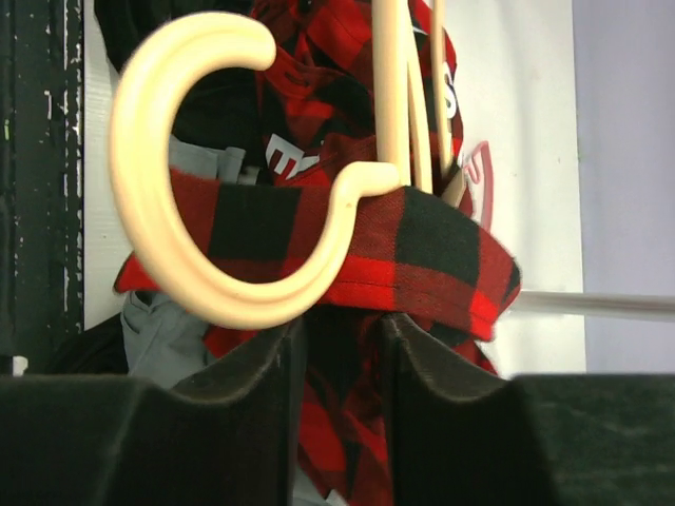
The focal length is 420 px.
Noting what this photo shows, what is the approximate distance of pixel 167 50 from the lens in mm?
80

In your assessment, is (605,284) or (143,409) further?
(605,284)

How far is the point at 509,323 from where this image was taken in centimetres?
57.6

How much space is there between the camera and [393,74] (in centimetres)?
12.8

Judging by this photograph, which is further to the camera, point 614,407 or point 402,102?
point 402,102

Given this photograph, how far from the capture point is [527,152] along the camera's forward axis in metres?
0.614

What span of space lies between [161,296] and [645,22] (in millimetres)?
807

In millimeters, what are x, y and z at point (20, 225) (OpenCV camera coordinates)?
(-229, -24, 289)

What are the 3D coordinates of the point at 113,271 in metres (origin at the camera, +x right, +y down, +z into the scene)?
(-0.181, 0.010, 0.323)

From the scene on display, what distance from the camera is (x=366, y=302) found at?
0.402ft

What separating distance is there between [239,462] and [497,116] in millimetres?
610

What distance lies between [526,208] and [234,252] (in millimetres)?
569

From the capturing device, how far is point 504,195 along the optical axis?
58.0 cm

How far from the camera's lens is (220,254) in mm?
133

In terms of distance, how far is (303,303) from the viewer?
108mm

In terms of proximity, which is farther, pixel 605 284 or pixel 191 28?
pixel 605 284

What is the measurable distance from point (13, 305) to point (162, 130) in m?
0.289
